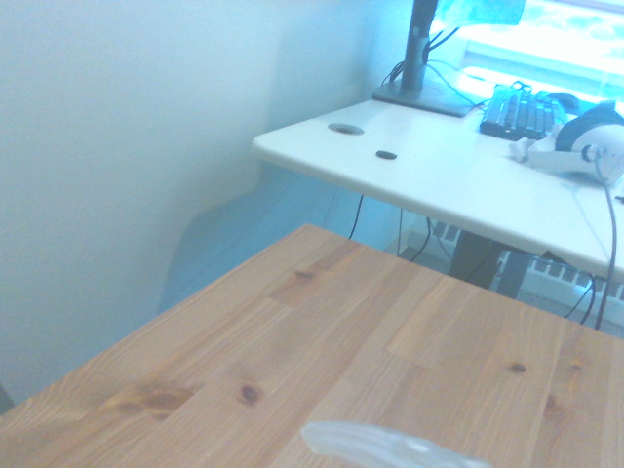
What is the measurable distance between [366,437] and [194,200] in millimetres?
695

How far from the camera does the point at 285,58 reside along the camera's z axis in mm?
1139

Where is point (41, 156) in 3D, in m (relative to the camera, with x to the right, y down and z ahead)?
(-0.330, -0.105, 0.733)

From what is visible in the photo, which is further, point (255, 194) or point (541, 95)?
point (541, 95)

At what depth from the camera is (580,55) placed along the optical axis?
2.237 metres

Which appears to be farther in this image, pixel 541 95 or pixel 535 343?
pixel 541 95

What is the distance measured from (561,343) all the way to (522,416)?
13.9 cm

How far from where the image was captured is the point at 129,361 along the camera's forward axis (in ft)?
1.516

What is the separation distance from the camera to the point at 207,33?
92.1cm

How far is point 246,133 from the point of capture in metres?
1.108

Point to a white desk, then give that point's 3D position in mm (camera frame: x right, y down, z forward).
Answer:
(440, 185), at (211, -89, 950)

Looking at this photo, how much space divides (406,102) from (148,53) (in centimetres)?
76.4

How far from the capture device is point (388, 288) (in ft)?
2.076

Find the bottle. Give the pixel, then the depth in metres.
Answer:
(391,448), 0.416 metres

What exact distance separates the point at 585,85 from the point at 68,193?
2.037 metres

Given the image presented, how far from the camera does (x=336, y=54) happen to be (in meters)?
1.320

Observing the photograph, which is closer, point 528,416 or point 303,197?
point 528,416

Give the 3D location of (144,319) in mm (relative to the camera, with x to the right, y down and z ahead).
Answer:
(-285, 136, 1027)

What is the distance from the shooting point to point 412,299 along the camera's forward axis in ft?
2.033
